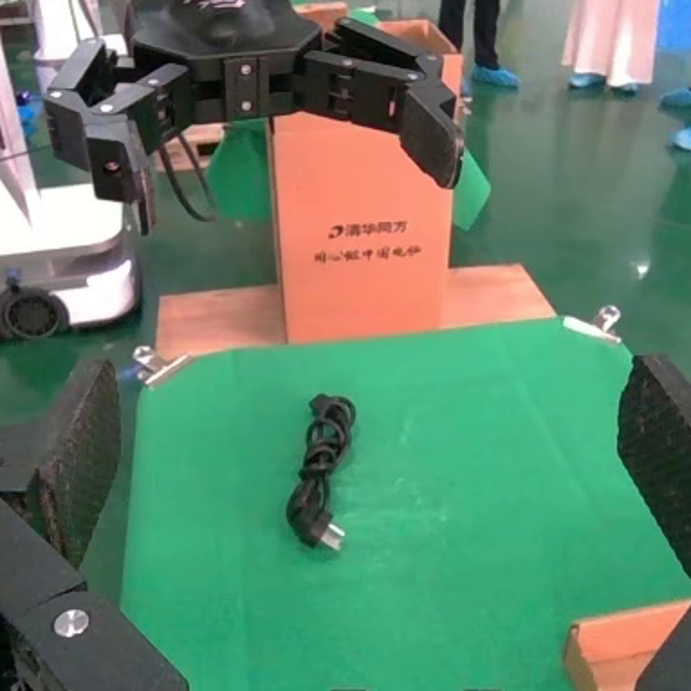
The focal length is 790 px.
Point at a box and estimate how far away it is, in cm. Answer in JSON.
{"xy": [365, 211], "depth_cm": 180.8}
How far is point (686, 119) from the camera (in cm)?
371.6
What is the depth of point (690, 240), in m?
2.735
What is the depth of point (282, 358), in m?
0.984
